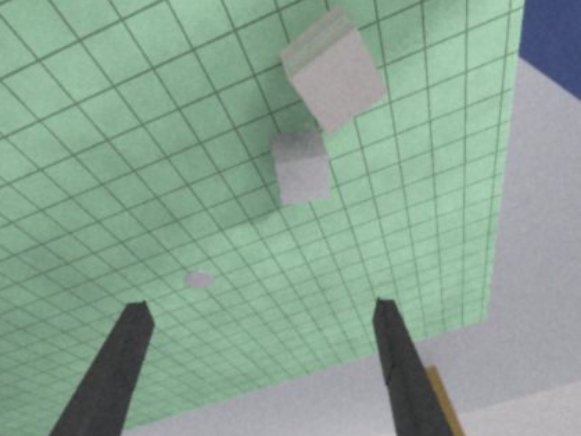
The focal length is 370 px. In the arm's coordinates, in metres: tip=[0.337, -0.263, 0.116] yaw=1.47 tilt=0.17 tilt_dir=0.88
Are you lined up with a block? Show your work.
Block: at (301, 165)
Spot straight below the gripper: (240, 114)
Offset right in the picture ≈ 0.034 m
Offset up in the picture ≈ -0.019 m
Picture right, in the arm's axes = (cos(yaw), sin(yaw)) = (cos(1.47), sin(1.47)) = (0.101, 0.995)
Picture up, in the arm's axes = (-sin(yaw), cos(yaw)) = (-0.995, 0.101)
Move = offset right · picture right + offset up · picture up = 0.034 · (0.101, 0.995) + (-0.019) · (-0.995, 0.101) = (0.022, 0.032) m
New position = tip + move = (0.337, -0.263) + (0.022, 0.032) = (0.359, -0.231) m
Distance to move = √(0.022² + 0.032²) = 0.039 m
Lined up (within 0.02 m)? 0.039 ≥ 0.02, so no
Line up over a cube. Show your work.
Cube: at (333, 70)
Spot straight below the gripper: (240, 114)
Offset right in the picture ≈ 0.048 m
Offset up in the picture ≈ 0.040 m
Picture right, in the arm's axes = (cos(yaw), sin(yaw)) = (cos(1.47), sin(1.47)) = (0.101, 0.995)
Picture up, in the arm's axes = (-sin(yaw), cos(yaw)) = (-0.995, 0.101)
Move = offset right · picture right + offset up · picture up = 0.048 · (0.101, 0.995) + 0.040 · (-0.995, 0.101) = (-0.035, 0.052) m
New position = tip + move = (0.337, -0.263) + (-0.035, 0.052) = (0.302, -0.211) m
Distance to move = √((-0.035)² + 0.052²) = 0.063 m
Lined up before the move (within 0.02 m)? 0.063 ≥ 0.02, so no
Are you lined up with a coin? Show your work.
Coin: at (198, 279)
Spot straight below the gripper: (240, 114)
Offset right in the picture ≈ -0.055 m
Offset up in the picture ≈ -0.154 m
Picture right, in the arm's axes = (cos(yaw), sin(yaw)) = (cos(1.47), sin(1.47)) = (0.101, 0.995)
Picture up, in the arm's axes = (-sin(yaw), cos(yaw)) = (-0.995, 0.101)
Move = offset right · picture right + offset up · picture up = -0.055 · (0.101, 0.995) + (-0.154) · (-0.995, 0.101) = (0.148, -0.070) m
New position = tip + move = (0.337, -0.263) + (0.148, -0.070) = (0.485, -0.333) m
Distance to move = √(0.148² + (-0.070)²) = 0.164 m
Lined up (within 0.02 m)? 0.164 ≥ 0.02, so no
